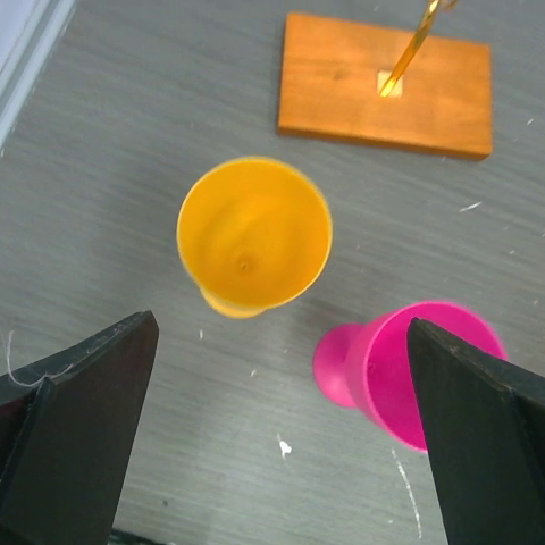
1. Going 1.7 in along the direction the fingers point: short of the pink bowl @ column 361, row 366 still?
no
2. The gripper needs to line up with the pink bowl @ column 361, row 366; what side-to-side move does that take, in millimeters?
42 right
